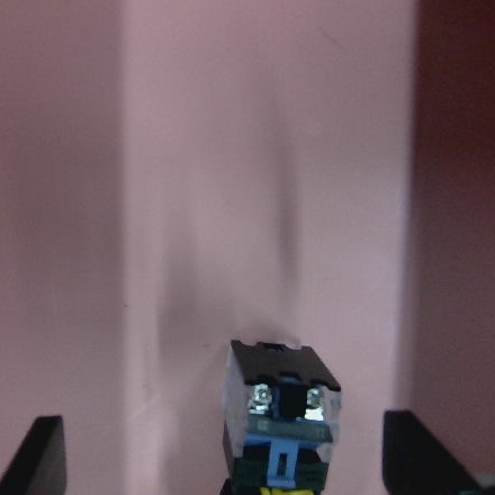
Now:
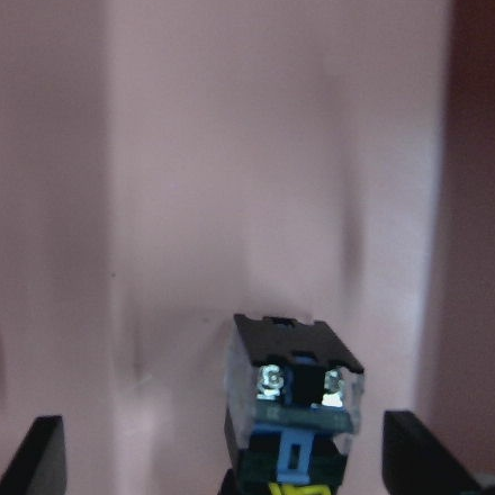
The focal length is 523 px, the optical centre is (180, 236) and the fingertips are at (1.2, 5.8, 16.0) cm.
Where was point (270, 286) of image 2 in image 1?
[263, 316]
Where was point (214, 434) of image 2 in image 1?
[214, 444]
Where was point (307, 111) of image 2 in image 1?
[290, 167]
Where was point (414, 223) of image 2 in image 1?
[387, 260]
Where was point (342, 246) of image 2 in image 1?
[325, 281]
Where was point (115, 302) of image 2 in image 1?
[127, 328]
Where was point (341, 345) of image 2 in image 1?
[322, 367]
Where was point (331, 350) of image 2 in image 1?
[313, 371]
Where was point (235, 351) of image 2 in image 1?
[231, 372]
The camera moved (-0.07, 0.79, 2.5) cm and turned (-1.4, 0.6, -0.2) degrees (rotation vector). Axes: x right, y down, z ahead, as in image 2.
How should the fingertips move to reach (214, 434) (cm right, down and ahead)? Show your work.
In image 1: (214, 444)
Lens distortion: small
Corrected for the turn = (214, 444) rotated by (1.4, -0.6, 0.2) degrees = (208, 429)
Disparity in x = 208 - 214 = -6 px, too small to triangulate
Depth: about 17.2 cm
Right of the camera = (x - centre x) * depth / focal length = (214 - 180) * 17.2 / 523 = 1.1 cm
Down from the camera = (y - centre y) * depth / focal length = (434 - 236) * 17.2 / 523 = 6.5 cm
Offset = (right, down, depth) - fingertips = (1.1, 6.5, 17.2) - (1.2, 5.8, 16.0) = (-0.1, 0.7, 1.2) cm
Would closing now pinch that exact spot? maybe
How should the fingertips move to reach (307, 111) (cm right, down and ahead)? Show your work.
In image 1: (290, 167)
Lens distortion: small
Corrected for the turn = (290, 167) rotated by (1.4, -0.6, 0.2) degrees = (285, 154)
Disparity in y = 154 - 111 = 43 px
Pixels from centre = 154 - 236 = -82 px
Depth = (focal length * move down - pixels from centre * move ahead) / disparity = (523 * 0.79 - (-82) * 2.5) / 43 = (413.17 - (-205)) / 43 = 618.17 / 43 = 14.4 cm
Right of the camera = (x - centre x) * depth / focal length = (307 - 180) * 14.4 / 523 = 3.5 cm
Down from the camera = (y - centre y) * depth / focal length = (111 - 236) * 14.4 / 523 = -3.4 cm
Offset = (right, down, depth) - fingertips = (3.5, -3.4, 14.4) - (1.2, 5.8, 16.0) = (2.3, -9.2, -1.6) cm
Would closing now pinch that exact spot? no
